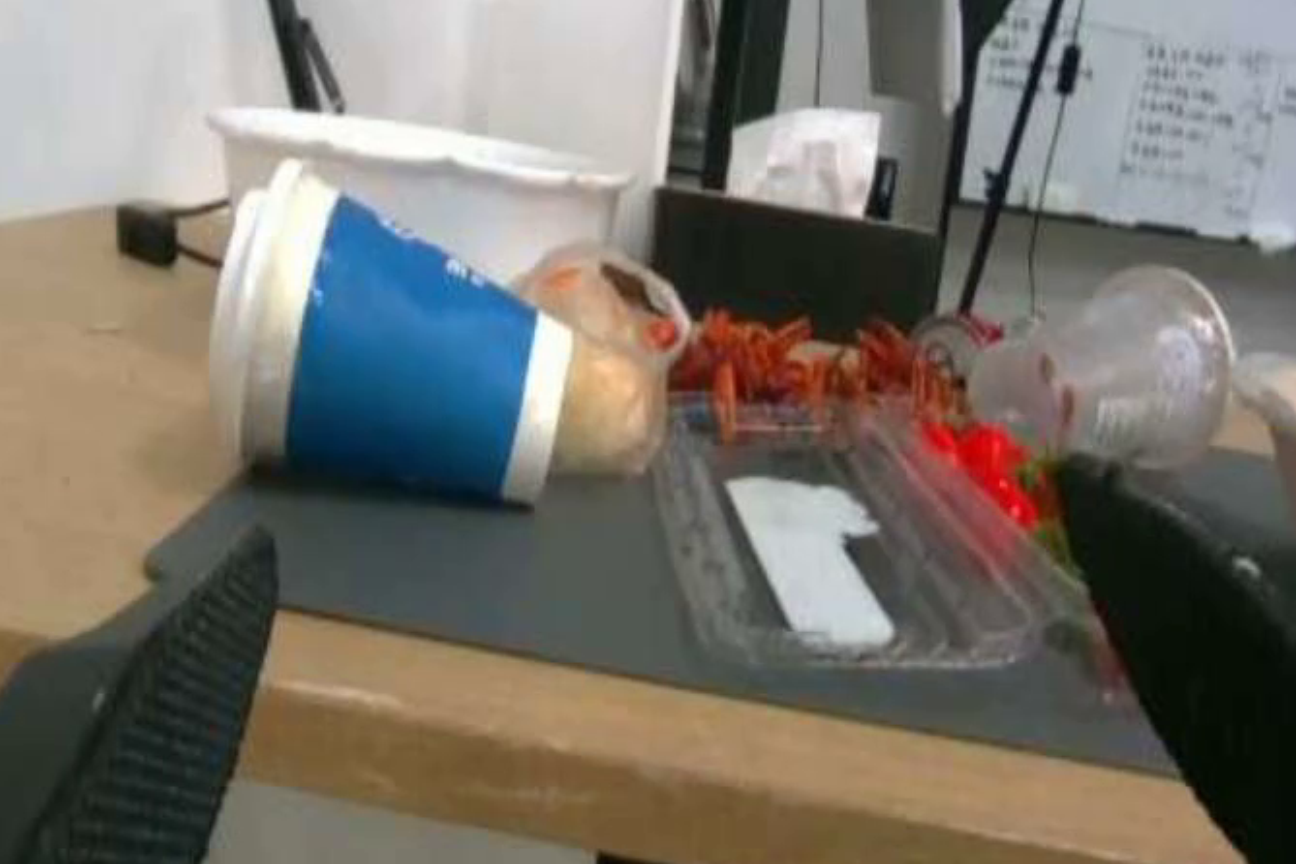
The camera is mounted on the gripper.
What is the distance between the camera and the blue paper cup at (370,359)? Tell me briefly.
The blue paper cup at (370,359) has a depth from the camera of 0.326 m.

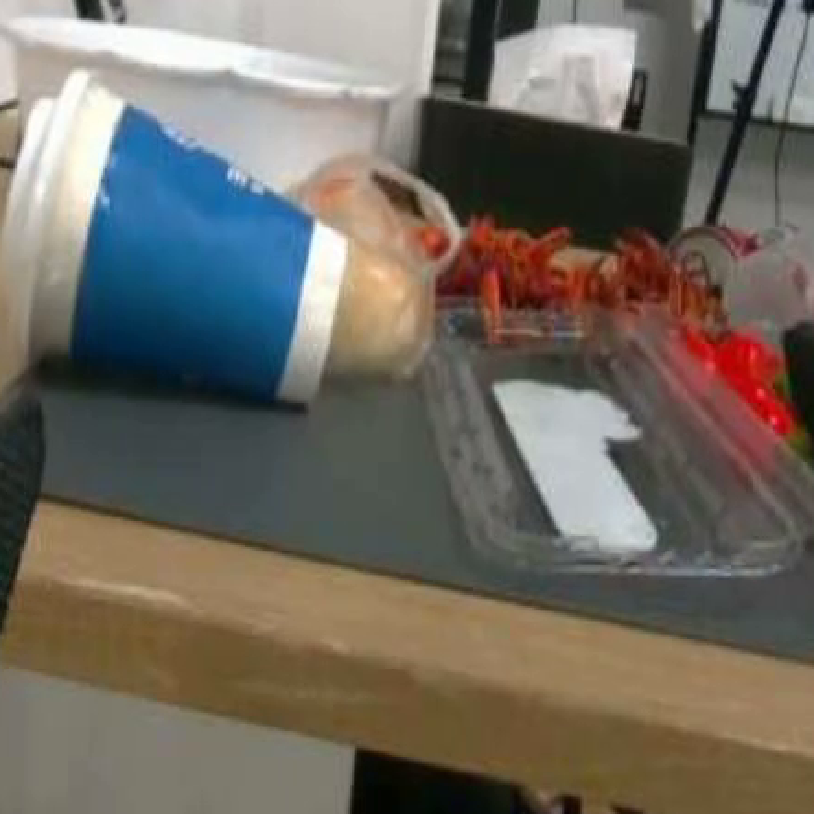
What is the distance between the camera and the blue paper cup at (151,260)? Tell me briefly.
The blue paper cup at (151,260) has a depth from the camera of 0.323 m.

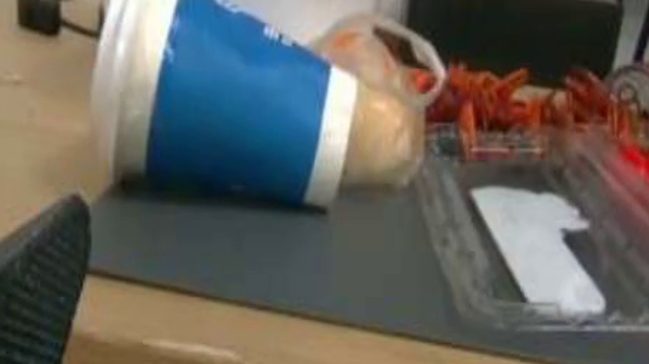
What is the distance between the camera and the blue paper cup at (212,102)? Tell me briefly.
The blue paper cup at (212,102) has a depth from the camera of 0.326 m.

